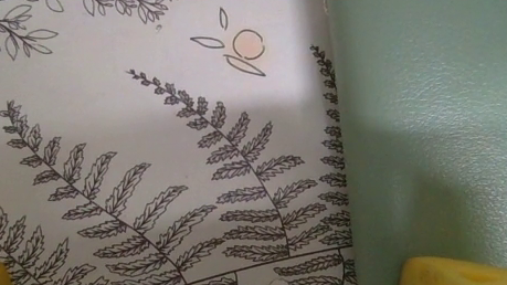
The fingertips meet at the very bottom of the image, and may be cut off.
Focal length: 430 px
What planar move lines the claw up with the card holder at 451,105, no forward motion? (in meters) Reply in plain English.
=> 0.047 m to the right and 0.036 m up.
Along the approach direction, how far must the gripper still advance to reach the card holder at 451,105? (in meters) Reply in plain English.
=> Around 0.011 m forward.
